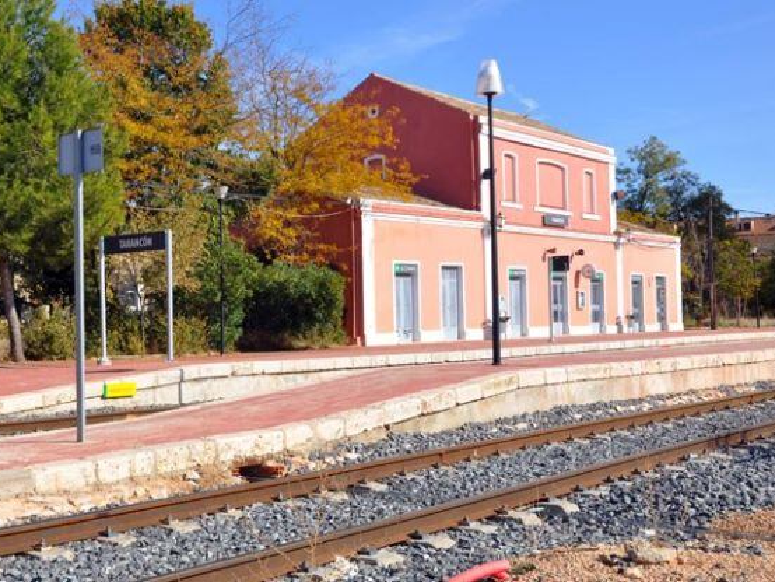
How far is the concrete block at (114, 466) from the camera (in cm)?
882.8
